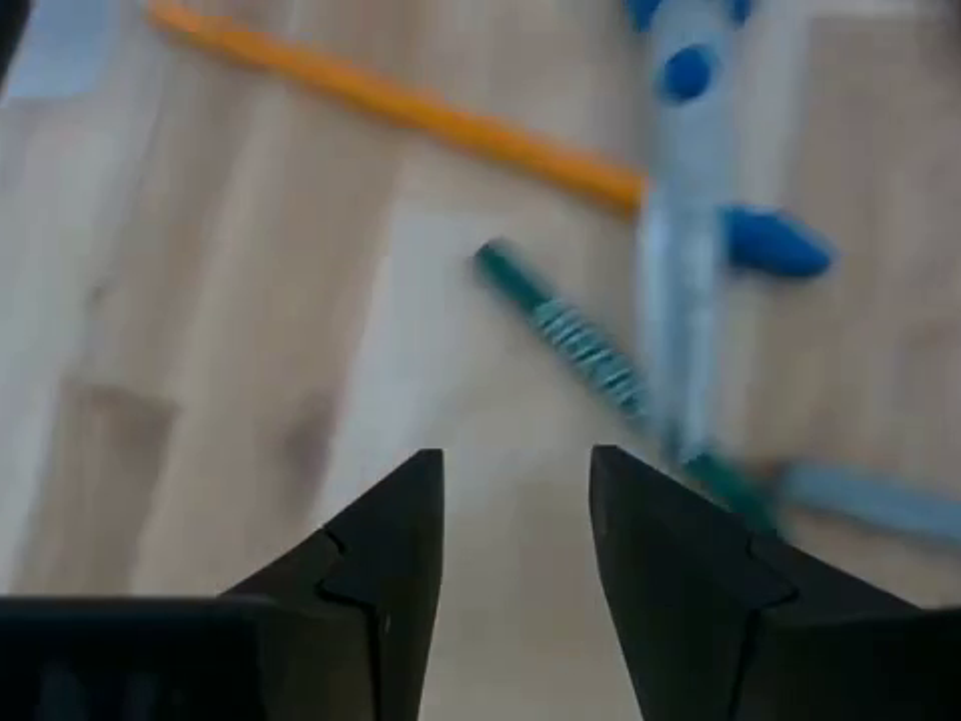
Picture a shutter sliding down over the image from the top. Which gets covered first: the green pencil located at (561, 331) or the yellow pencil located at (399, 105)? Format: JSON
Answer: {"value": "the yellow pencil"}
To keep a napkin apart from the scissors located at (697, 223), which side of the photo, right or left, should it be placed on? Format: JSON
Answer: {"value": "left"}
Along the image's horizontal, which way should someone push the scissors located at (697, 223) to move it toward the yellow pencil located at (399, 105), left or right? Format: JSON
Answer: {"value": "left"}
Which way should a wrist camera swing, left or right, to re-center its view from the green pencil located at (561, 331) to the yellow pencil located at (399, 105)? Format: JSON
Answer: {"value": "left"}
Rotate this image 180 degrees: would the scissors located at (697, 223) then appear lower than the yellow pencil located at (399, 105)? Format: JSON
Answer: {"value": "no"}
